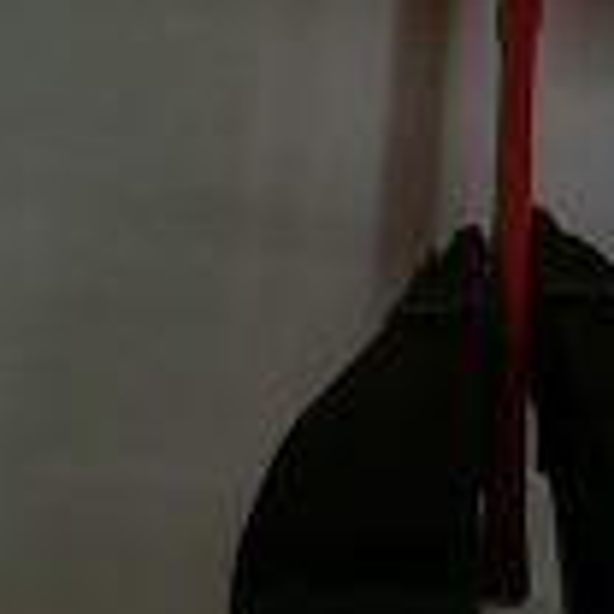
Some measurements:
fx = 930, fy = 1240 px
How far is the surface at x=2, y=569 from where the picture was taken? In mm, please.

191 mm

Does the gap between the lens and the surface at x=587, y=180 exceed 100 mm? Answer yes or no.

Yes

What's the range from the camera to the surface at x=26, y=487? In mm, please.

192 mm

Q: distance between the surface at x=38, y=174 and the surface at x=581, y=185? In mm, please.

111 mm

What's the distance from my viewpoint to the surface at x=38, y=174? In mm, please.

197 mm

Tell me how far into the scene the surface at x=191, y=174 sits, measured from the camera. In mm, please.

193 mm

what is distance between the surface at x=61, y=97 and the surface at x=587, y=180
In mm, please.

109 mm

